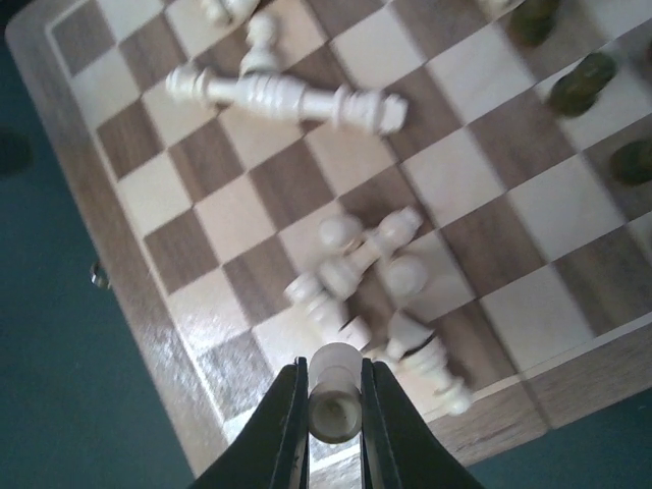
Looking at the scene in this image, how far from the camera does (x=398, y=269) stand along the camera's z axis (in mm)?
155

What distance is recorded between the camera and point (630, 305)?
0.141m

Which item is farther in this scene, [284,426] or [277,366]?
[277,366]

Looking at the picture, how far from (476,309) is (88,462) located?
0.218 meters

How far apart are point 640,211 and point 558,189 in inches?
1.10

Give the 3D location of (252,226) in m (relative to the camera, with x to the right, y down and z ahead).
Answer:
(-0.030, -0.008, 0.174)

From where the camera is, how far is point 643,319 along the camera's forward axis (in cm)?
14.0

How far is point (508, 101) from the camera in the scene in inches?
6.00

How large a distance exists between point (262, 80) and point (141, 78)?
73 mm

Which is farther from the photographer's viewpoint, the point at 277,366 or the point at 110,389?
the point at 110,389

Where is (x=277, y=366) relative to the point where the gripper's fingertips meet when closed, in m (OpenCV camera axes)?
(-0.022, 0.018, 0.074)

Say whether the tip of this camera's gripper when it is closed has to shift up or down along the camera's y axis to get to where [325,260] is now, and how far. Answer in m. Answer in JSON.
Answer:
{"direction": "up", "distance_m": 0.028}

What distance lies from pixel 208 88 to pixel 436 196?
10.4cm

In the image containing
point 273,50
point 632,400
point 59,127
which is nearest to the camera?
point 632,400

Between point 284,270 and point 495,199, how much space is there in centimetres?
8.9

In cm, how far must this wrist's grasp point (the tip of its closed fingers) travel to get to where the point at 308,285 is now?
5.8

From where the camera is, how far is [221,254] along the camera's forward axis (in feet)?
0.581

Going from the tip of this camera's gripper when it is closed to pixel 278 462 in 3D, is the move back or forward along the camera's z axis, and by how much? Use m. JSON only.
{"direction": "back", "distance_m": 0.041}

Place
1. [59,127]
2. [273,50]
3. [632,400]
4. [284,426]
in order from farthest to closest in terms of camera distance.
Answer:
[59,127], [273,50], [632,400], [284,426]

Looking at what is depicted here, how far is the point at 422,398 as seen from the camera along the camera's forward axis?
0.155 meters

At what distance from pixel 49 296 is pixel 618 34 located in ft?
0.975

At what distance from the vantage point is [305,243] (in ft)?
0.552

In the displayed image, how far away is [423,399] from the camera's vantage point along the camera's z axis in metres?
0.155

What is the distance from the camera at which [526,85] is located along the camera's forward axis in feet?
0.497

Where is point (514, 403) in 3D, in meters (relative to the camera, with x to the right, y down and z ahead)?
(0.072, 0.059, 0.147)

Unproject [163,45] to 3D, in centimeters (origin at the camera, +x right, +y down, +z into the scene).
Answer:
(-7.5, -9.5, 18.8)

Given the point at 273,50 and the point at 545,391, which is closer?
the point at 545,391
